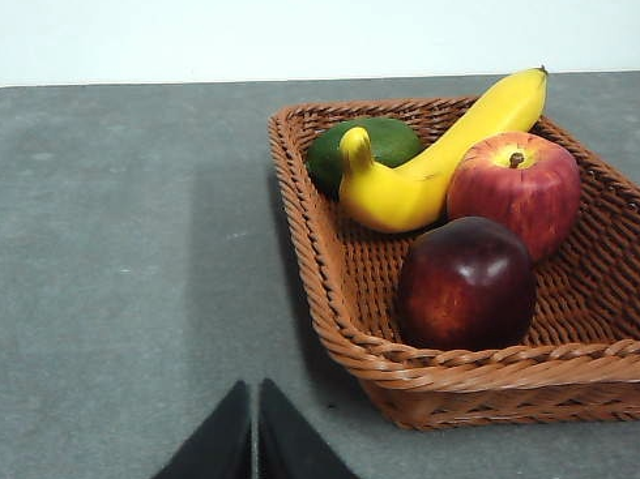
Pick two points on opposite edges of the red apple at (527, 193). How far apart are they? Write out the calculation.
Real size ≈ 6.6 cm
Endpoints: (463, 161), (575, 217)
Size in the image = √((575 − 463)² + (217 − 161)²) = 125 px
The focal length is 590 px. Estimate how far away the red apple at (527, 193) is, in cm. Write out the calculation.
Depth = focal length × real size / size in the image = 590 × 6.6 / 125 = 31.2 cm
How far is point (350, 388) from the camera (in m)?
0.28
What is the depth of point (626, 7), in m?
0.69
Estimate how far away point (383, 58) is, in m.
0.70
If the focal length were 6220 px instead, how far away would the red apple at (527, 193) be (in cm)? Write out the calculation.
Depth = focal length × real size / size in the image = 6220 × 6.6 / 125 = 328.4 cm
